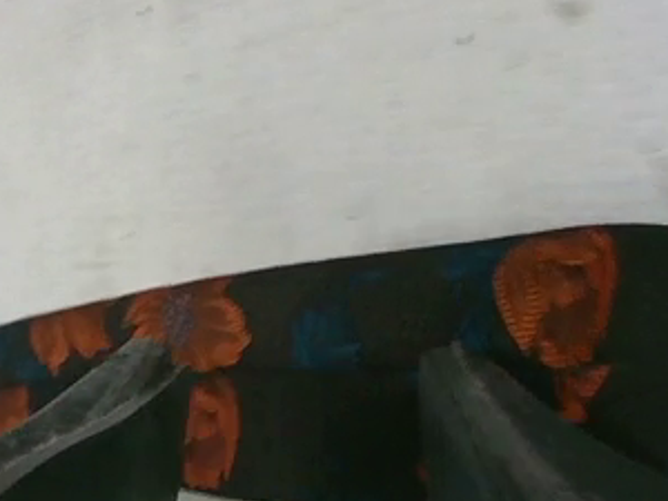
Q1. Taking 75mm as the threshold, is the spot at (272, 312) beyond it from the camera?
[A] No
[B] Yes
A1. [B]

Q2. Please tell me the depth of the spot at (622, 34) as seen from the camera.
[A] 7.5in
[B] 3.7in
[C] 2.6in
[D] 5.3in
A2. [D]

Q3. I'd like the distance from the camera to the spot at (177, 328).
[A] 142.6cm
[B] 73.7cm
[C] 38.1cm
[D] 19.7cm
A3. [D]

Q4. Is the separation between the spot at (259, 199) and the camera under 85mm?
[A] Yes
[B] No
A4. [B]

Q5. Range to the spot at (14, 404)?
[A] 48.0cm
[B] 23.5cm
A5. [B]

